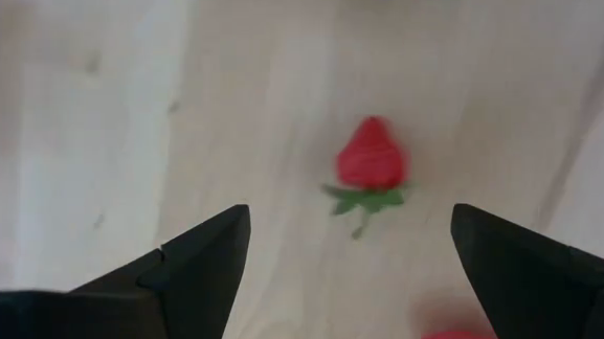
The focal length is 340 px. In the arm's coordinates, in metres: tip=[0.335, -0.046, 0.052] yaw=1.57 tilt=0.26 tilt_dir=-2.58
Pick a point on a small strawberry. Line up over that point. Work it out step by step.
Small strawberry: at (372, 160)
Going straight down, the gripper lands at: (360, 188)
Gap right in the image ≈ 0.006 m
Gap up in the image ≈ 0.014 m
Image right, in the arm's axes = (cos(yaw), sin(yaw)) = (cos(1.57), sin(1.57)) = (0.001, 1.000)
Image up, in the arm's axes = (-sin(yaw), cos(yaw)) = (-1.000, 0.001)
Move = gap right × image right + gap up × image up = 0.006 × (0.001, 1.000) + 0.014 × (-1.000, 0.001) = (-0.014, 0.006) m
Target = tip + move = (0.335, -0.046) + (-0.014, 0.006) = (0.321, -0.040) m
Length of the move = √((-0.014)² + 0.006²) = 0.015 m
Lined up already (within 0.02 m)? 0.015 < 0.02, so yes
